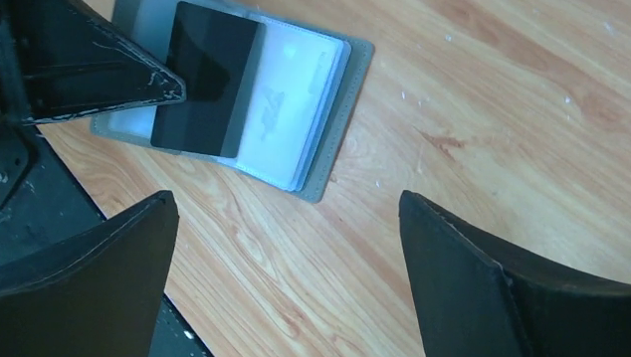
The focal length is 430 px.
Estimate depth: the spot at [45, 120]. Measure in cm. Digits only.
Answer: 20.4
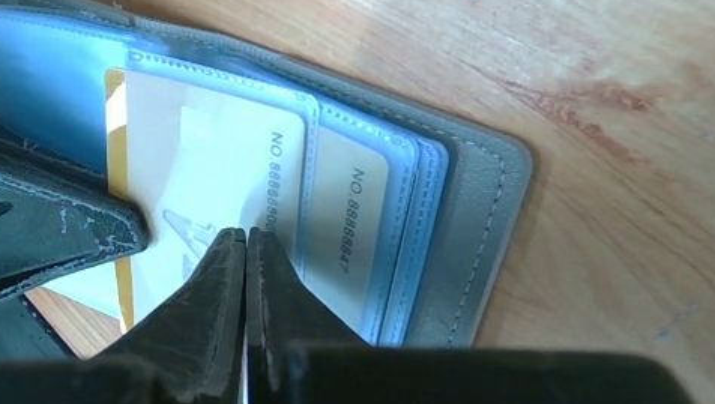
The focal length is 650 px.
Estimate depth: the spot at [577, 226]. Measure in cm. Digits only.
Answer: 11.8
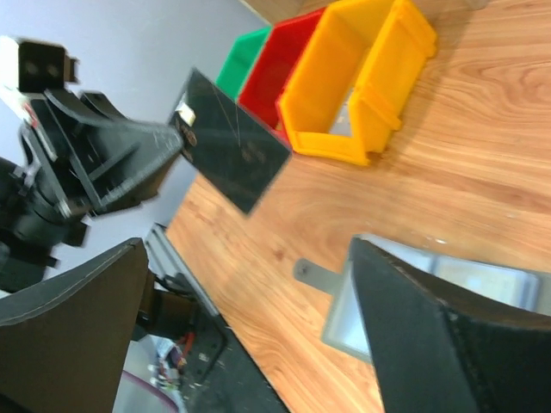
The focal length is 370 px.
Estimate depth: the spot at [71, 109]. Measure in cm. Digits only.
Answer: 25.8
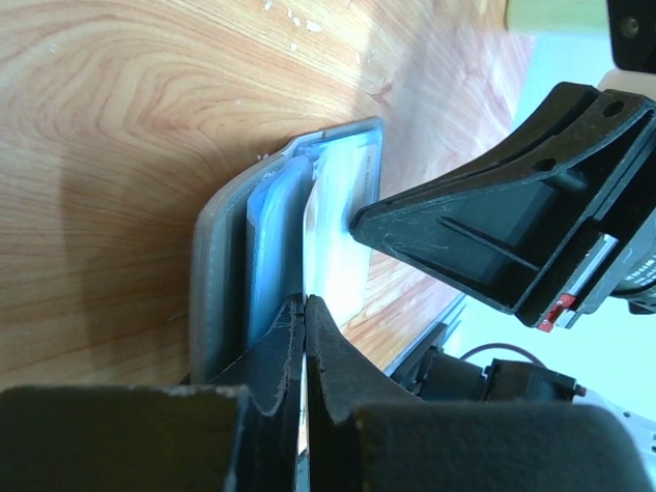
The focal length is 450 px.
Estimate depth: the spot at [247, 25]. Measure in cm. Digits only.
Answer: 12.1
